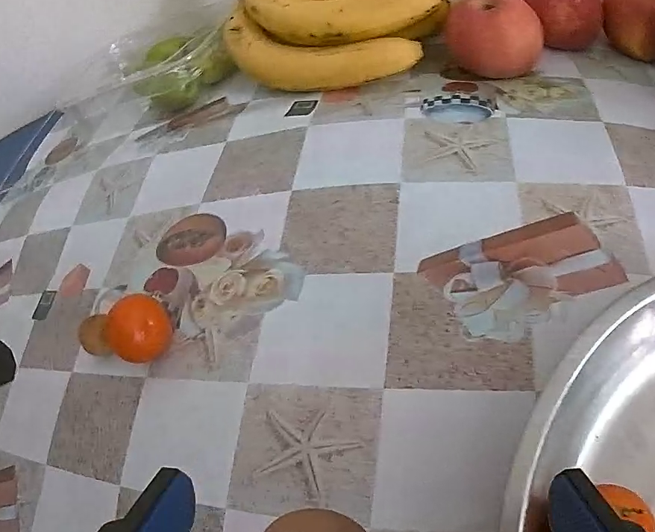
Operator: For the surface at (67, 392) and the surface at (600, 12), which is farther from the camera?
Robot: surface at (600, 12)
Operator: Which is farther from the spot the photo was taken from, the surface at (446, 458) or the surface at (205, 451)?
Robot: surface at (205, 451)
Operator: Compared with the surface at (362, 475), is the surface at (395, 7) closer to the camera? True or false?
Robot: false
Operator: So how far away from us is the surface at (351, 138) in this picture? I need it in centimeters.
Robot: 29.9
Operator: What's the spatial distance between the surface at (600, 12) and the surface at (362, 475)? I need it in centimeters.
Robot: 38.3
